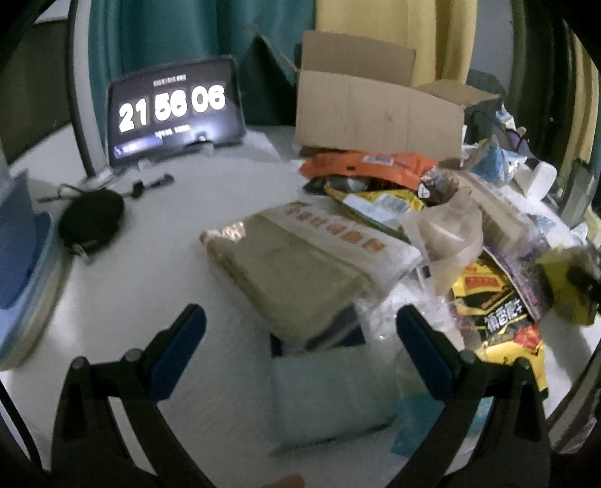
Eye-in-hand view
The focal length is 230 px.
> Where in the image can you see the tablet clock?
column 173, row 109
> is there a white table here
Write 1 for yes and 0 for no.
1
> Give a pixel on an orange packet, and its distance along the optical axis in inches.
column 368, row 169, 8.4 inches
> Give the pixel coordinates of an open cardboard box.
column 375, row 109
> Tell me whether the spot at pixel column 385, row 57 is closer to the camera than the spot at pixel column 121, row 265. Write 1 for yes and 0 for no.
0
